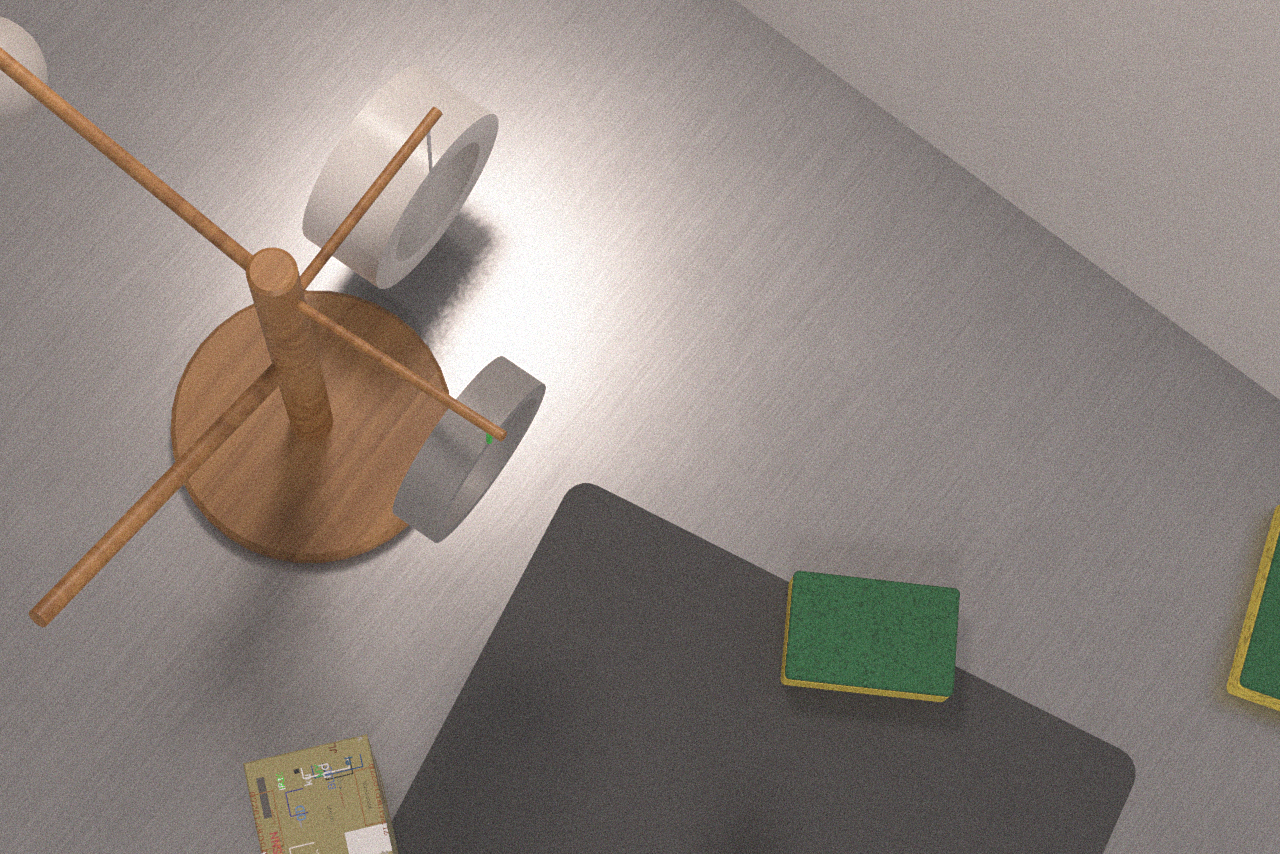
What's the distance to the point at (519, 355) from the camera position (feet)? No need to be exact. 4
the depth at the point at (350, 464) (feet)? No need to be exact. 4
Let me know the depth of the point at (333, 154). Use feet. No need to be exact. 4
Work out how far the sponge located at (870, 636) is from the camera's viewpoint. Use feet. No need to be exact. 4
Not the pixel distance, the real one: how far is the point at (333, 154) from the point at (823, 370) (feet)? No need to be exact. 1
What is the Euclidean distance between the sponge located at (870, 636) and the point at (350, 464) (feet)? No need to be exact. 1
Distance of the point at (441, 632) from camera < 2 ft? nope
Would the point at (50, 256) be more than 2 ft from the camera in this shot? yep
